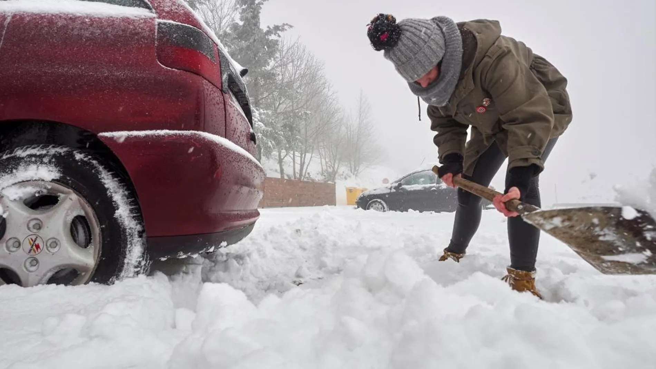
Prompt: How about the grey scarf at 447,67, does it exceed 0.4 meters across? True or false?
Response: false

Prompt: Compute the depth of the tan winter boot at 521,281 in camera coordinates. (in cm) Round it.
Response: The tan winter boot at 521,281 sits about 178 centimeters away.

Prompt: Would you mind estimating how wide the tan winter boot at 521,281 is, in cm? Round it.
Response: I'd estimate 10 centimeters.

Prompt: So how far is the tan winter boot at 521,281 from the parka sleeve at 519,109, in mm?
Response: They're about 774 millimeters apart.

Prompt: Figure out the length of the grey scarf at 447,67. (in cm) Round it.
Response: I'd say 40 centimeters.

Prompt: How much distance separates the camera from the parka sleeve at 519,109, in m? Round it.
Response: Estimated at 1.67 meters.

